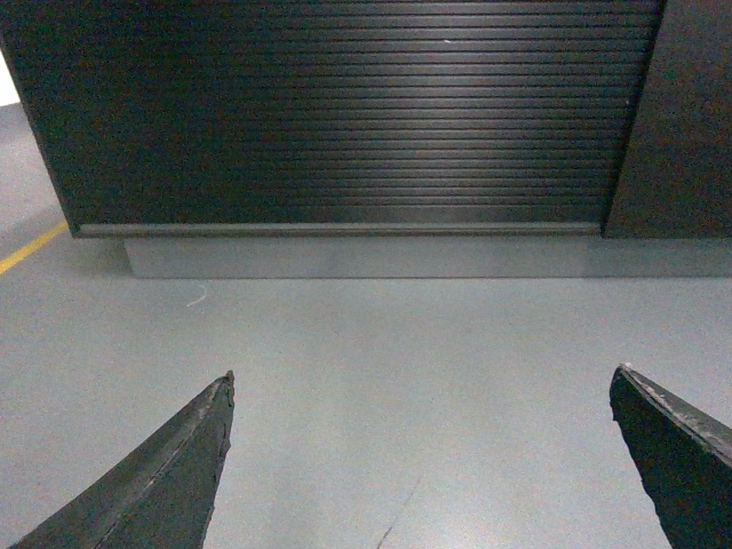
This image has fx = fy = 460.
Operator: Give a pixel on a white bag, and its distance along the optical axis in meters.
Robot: No white bag in view, so I can't say.
Operator: How far into the scene is the dark panel at pixel (x=679, y=113), counting from the camera, in meters? A rough figure will do.
Robot: 0.98 m
